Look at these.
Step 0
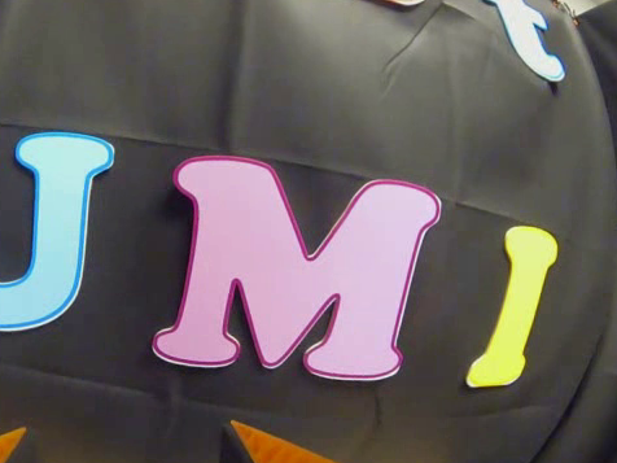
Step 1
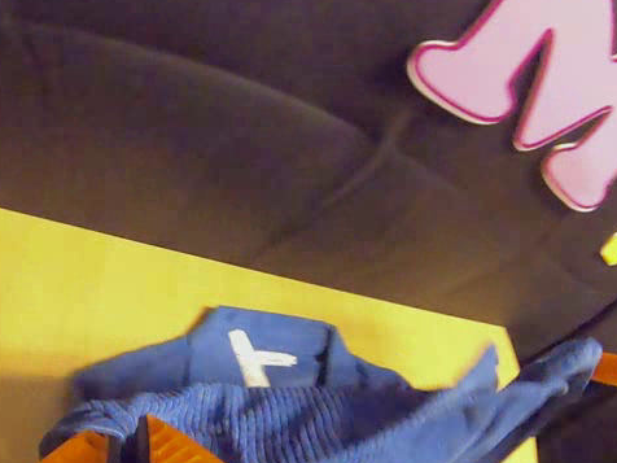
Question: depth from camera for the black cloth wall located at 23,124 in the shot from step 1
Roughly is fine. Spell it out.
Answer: Eleven inches.

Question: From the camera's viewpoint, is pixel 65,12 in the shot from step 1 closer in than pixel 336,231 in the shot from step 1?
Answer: Yep.

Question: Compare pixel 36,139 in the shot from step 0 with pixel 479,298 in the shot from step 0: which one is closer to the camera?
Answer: Pixel 36,139 in the shot from step 0.

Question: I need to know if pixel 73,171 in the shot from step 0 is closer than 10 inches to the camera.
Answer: Nope.

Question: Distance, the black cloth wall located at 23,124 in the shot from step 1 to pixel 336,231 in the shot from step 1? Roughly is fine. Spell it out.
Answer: Thirteen inches.

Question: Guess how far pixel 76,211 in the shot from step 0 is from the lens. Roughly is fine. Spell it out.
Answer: Eighteen inches.

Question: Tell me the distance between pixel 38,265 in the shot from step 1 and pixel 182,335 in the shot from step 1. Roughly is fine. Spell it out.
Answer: Seven inches.

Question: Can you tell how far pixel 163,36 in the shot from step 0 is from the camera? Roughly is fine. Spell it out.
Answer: Nineteen inches.

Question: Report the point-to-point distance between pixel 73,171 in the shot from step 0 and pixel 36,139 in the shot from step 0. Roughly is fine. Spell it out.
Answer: Three inches.

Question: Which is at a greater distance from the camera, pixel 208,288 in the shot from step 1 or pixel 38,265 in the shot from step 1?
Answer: Pixel 208,288 in the shot from step 1.

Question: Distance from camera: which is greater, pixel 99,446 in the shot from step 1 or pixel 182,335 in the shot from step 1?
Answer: Pixel 182,335 in the shot from step 1.

